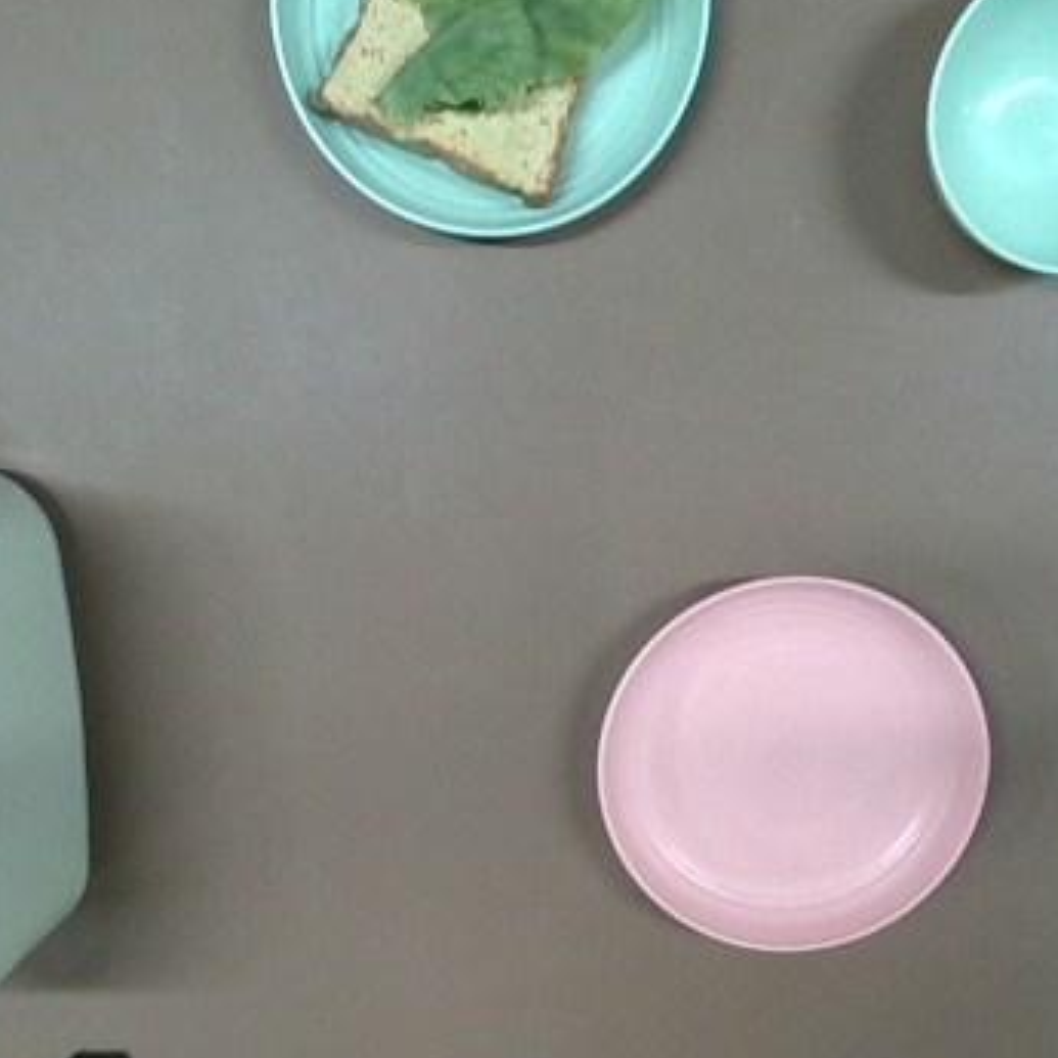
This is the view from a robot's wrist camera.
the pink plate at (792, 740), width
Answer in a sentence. The physical width of the pink plate at (792, 740) comes out to 19.9 centimetres.
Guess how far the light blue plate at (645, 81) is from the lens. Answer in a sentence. The camera sees the light blue plate at (645, 81) at a depth of 55.3 centimetres.
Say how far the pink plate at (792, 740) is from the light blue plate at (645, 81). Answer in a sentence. Measured in 3D, the distance from the pink plate at (792, 740) to the light blue plate at (645, 81) is 33.0 centimetres.
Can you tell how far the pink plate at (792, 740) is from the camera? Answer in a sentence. From the viewpoint of this photo, the pink plate at (792, 740) is 62.3 centimetres away.
